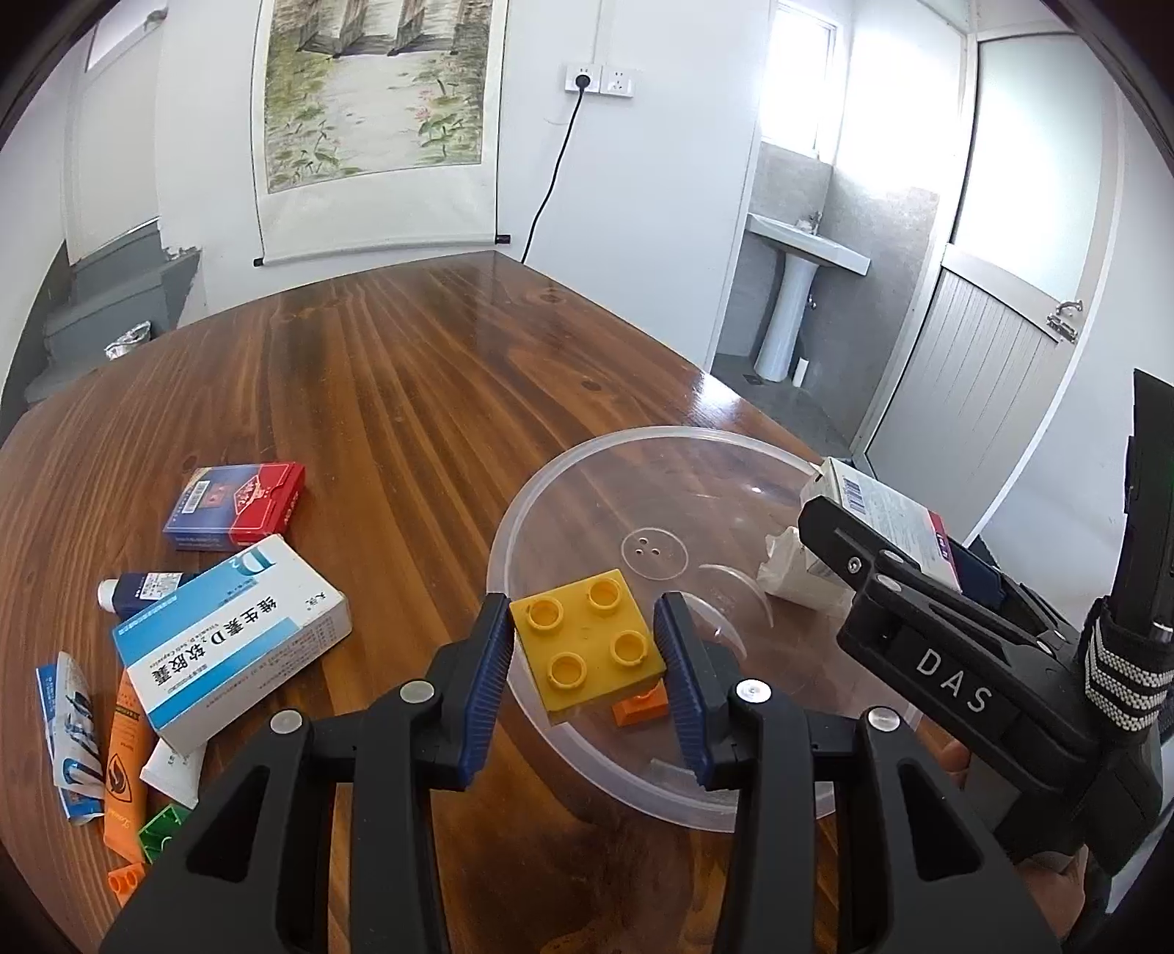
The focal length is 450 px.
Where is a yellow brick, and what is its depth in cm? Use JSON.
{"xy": [588, 646], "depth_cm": 10.3}
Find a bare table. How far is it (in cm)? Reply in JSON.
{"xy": [412, 381], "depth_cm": 35.0}
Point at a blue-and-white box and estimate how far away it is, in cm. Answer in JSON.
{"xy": [232, 633], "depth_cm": 13.9}
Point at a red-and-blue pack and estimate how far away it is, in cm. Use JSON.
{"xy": [235, 507], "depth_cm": 20.5}
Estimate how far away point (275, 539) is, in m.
0.19
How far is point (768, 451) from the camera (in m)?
0.27
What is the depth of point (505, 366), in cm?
37.8
